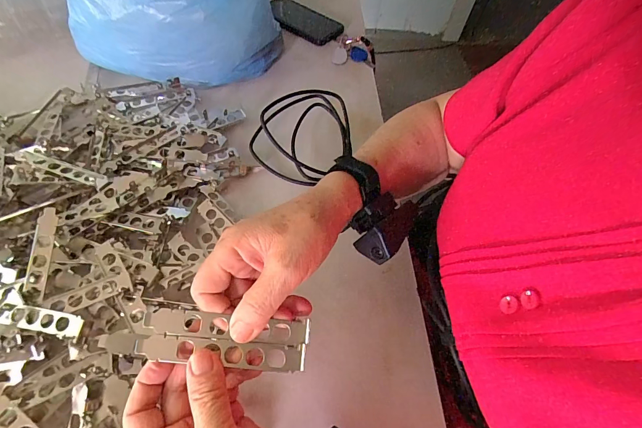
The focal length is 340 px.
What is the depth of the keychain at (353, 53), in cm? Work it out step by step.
Opposite edges: (332, 55), (375, 55)
Actual size: about 7.7 cm
Size in the image = 375 - 332 = 43 px
Depth = focal length * actual size / size in the image = 340 * 7.7 / 43 = 60.9 cm
